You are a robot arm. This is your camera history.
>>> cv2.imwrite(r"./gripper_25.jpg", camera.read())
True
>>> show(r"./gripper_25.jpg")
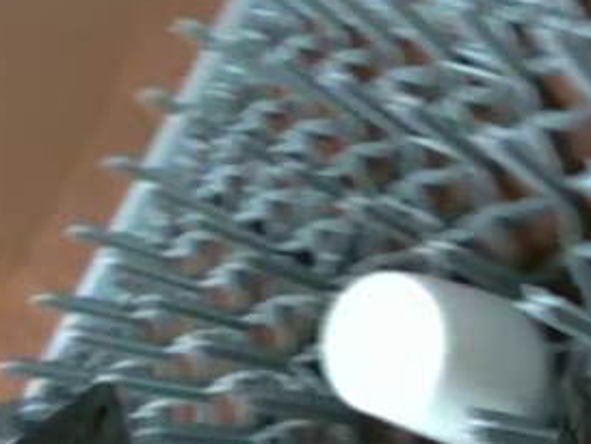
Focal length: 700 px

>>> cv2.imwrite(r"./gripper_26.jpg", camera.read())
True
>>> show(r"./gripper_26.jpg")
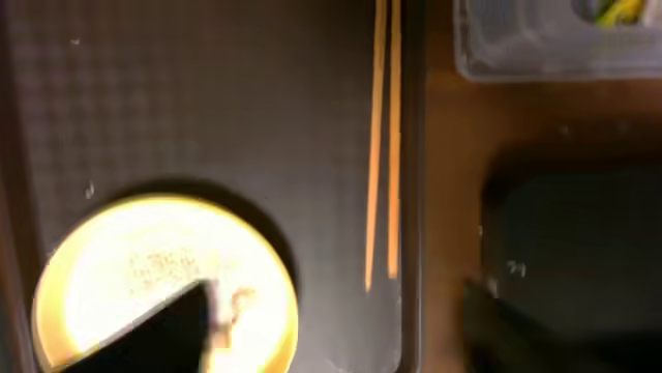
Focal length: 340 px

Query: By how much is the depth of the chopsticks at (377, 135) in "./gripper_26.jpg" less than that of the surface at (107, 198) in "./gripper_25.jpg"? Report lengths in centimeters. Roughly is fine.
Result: 41
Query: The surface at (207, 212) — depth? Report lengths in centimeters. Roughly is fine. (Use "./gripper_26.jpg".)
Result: 25
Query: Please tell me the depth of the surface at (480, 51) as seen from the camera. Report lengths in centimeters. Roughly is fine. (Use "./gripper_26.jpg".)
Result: 25
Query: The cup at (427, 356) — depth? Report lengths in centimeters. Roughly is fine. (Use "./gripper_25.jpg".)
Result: 27
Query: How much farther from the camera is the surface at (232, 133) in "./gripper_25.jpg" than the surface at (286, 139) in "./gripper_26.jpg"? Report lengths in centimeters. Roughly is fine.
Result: 28
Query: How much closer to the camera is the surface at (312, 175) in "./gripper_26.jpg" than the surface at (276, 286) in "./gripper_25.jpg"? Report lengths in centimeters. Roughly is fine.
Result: 21
